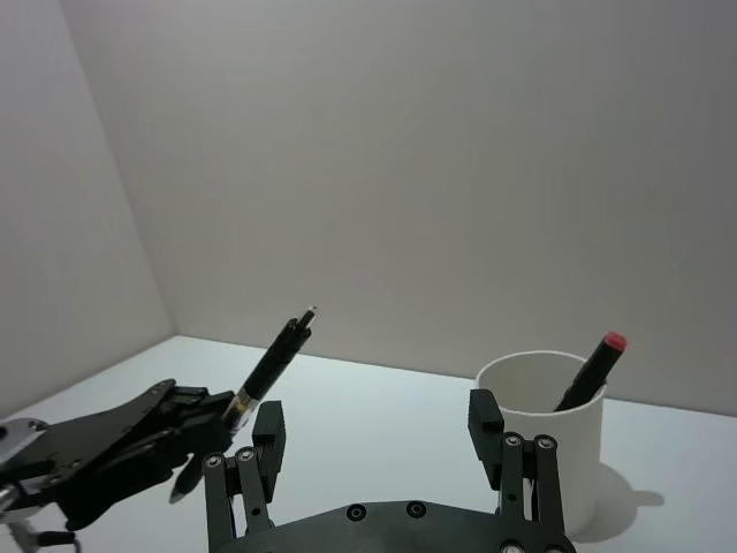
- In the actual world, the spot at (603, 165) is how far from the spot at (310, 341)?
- 0.465 m
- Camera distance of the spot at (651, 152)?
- 0.355 m
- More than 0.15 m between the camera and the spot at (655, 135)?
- Yes
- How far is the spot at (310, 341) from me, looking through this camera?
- 0.692 m
